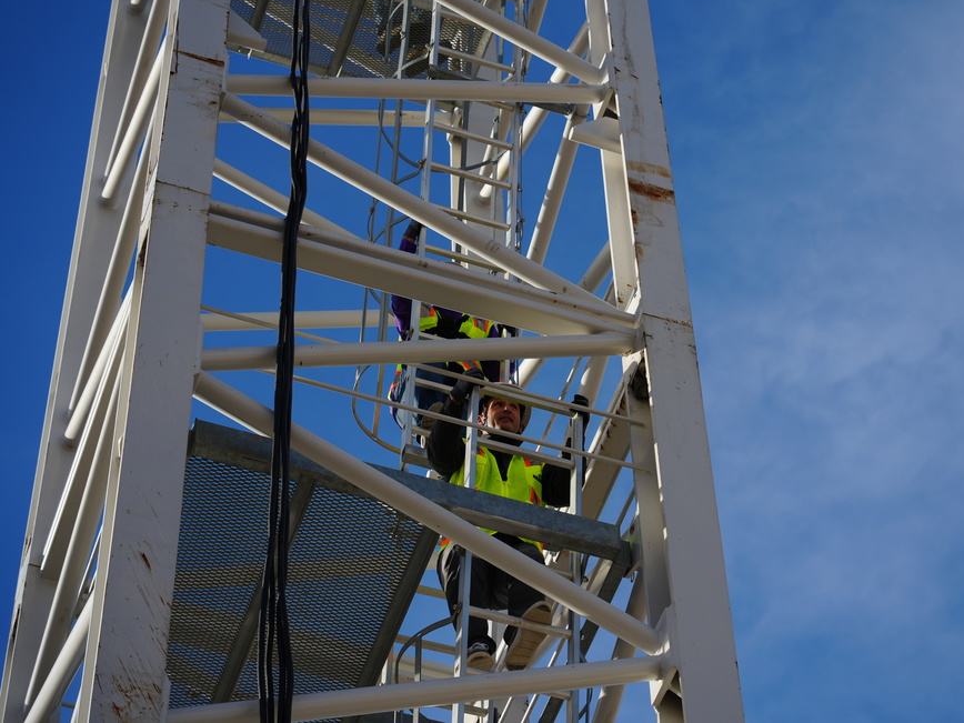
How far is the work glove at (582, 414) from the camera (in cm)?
1163.0
